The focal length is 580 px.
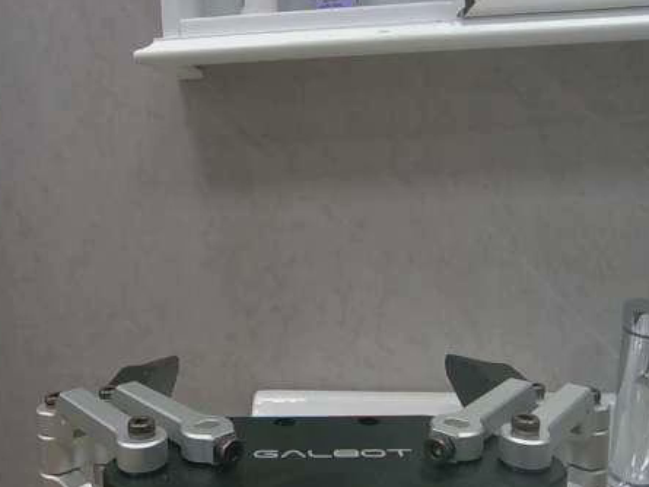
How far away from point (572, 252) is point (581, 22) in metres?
0.252

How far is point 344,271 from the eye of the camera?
66.0 centimetres

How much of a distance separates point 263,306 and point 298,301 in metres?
0.042

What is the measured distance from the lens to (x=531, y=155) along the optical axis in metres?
0.626

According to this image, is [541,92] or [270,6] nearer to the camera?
[270,6]

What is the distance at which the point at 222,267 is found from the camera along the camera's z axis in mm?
668

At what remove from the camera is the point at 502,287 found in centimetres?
65.1

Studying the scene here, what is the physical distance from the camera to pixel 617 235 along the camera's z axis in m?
0.634

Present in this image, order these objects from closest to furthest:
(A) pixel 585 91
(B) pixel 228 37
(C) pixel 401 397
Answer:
(B) pixel 228 37, (A) pixel 585 91, (C) pixel 401 397

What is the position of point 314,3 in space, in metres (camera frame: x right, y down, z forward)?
(-0.010, -0.232, 0.551)

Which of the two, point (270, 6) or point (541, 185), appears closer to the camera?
point (270, 6)

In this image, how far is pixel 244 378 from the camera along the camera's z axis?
68.8 centimetres

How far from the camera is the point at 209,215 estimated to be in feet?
2.164

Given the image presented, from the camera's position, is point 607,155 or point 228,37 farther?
point 607,155

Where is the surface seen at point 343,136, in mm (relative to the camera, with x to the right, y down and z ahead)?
(20, -119, 636)

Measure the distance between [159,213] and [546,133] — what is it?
0.437 metres

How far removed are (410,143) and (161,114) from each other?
0.284 meters

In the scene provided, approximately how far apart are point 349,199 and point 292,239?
0.080 meters

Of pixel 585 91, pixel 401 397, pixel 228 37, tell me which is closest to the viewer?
pixel 228 37

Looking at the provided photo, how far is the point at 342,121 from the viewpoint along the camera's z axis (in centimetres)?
63.3

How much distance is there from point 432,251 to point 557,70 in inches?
9.02

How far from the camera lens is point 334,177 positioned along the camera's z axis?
64.3 cm

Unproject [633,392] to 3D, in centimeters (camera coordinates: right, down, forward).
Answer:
(29.6, 14.4, 57.3)
